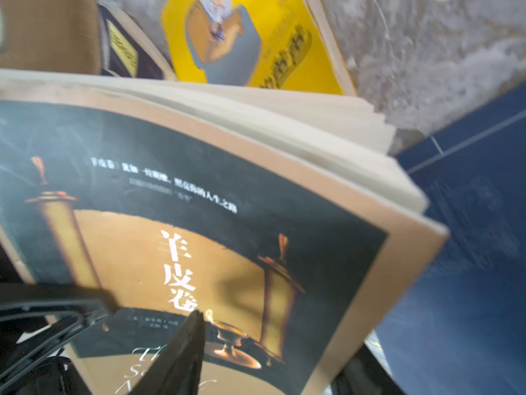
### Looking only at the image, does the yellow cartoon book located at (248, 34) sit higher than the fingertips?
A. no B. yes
B.

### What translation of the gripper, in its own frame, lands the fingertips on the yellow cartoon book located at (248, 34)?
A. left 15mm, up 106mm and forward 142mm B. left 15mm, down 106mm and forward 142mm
A.

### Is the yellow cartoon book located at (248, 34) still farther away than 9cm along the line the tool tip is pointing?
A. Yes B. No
A.

